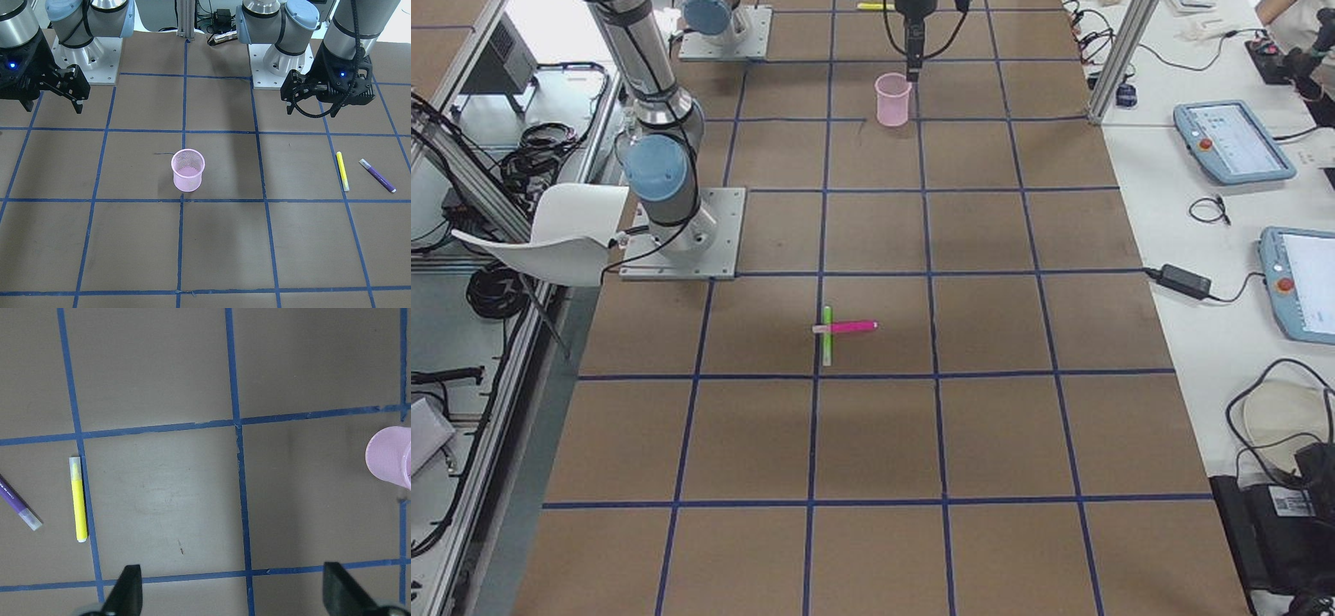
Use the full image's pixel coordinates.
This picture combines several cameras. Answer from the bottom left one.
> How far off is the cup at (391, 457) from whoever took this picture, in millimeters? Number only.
377
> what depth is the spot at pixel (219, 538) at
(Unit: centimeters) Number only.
46.7
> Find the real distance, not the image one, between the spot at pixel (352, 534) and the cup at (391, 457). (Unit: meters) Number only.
0.144
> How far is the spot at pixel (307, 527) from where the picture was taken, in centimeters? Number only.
46.1
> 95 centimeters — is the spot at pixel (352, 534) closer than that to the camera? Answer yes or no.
yes
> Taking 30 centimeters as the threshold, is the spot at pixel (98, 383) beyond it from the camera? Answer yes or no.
yes
